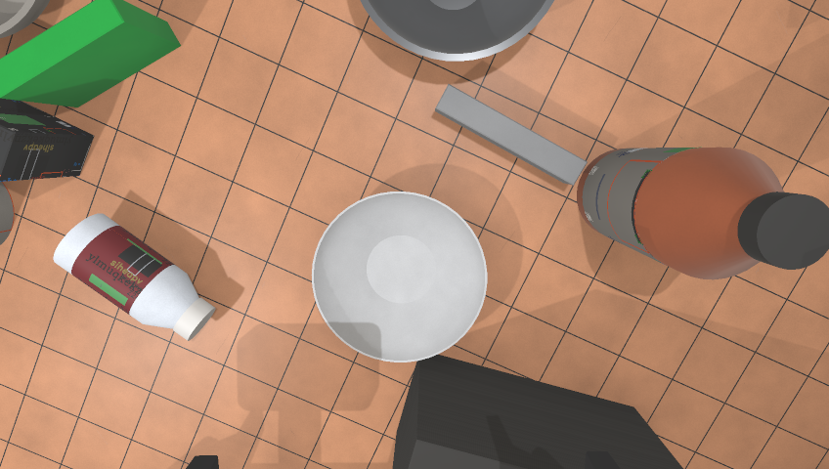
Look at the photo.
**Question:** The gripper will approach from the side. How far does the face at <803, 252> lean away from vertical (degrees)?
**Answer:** 90

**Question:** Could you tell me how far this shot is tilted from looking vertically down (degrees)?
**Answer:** 9

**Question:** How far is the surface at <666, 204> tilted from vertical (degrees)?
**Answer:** 29

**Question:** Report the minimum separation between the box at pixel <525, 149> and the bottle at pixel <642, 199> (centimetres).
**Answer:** 0.9

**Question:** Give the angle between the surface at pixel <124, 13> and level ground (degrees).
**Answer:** 89

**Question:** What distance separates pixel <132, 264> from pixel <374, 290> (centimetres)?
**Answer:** 17.3

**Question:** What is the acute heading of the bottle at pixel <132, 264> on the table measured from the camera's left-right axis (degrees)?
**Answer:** 37

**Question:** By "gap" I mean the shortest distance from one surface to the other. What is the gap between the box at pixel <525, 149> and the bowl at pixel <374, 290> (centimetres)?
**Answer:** 5.4

